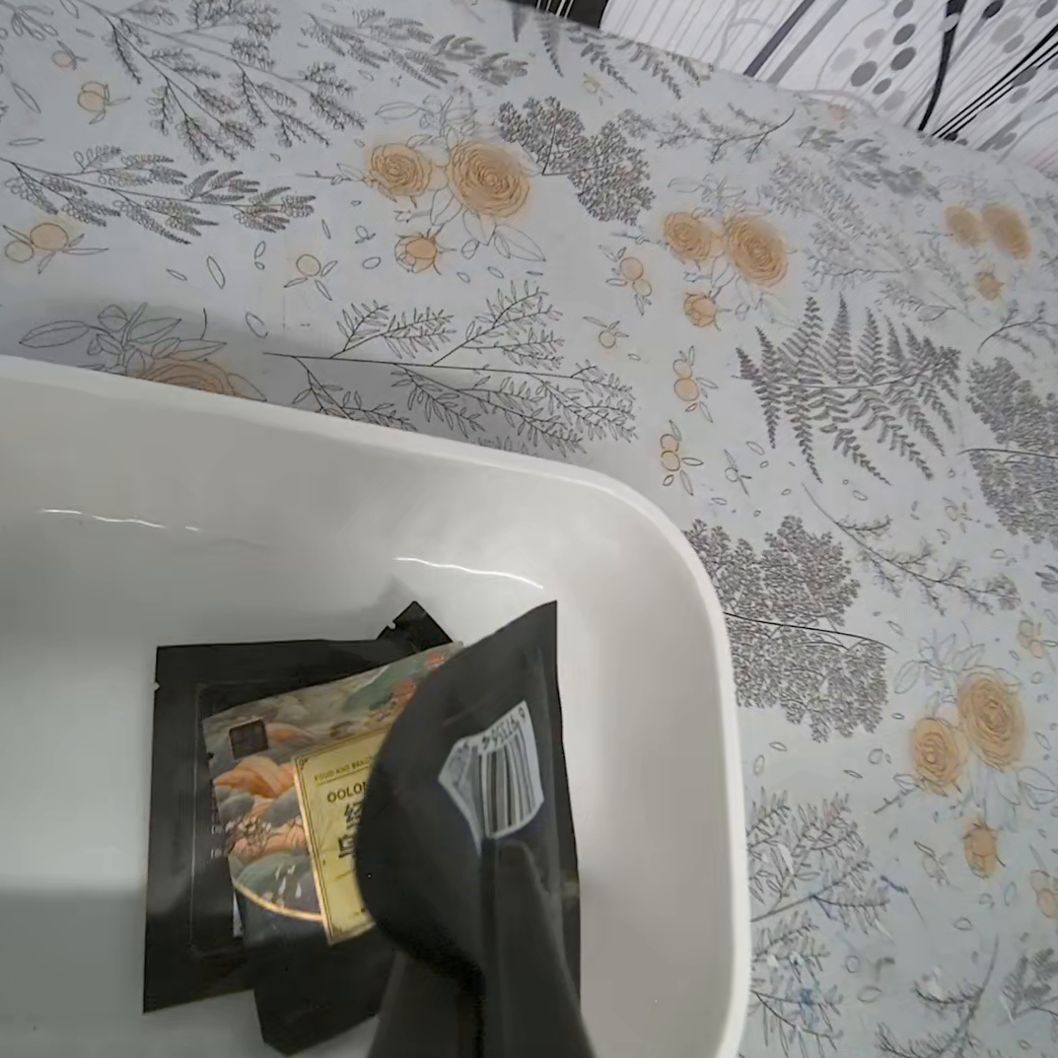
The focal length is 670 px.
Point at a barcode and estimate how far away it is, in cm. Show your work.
Position in the image: (491, 766)
Edge pixels: (477, 734), (529, 821)
Apparent size = √((529 - 477)² + (821 - 734)²) = 101 px
True size ≈ 1.5 cm
Distance = focal length × true size / apparent size = 670 × 1.5 / 101 = 10.0 cm
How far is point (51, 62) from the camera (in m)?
0.254
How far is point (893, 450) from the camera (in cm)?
33.5
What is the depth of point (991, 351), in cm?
38.4
